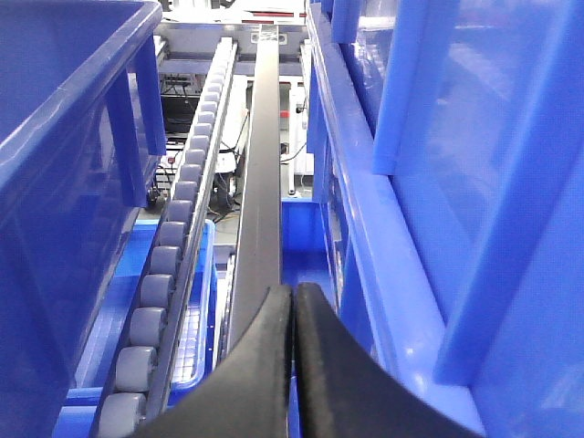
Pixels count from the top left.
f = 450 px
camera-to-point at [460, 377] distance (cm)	10.5
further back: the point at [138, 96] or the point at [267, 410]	point at [138, 96]
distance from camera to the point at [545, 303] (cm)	8.6
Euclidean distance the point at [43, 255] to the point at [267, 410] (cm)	21.5
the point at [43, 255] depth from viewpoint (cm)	23.8
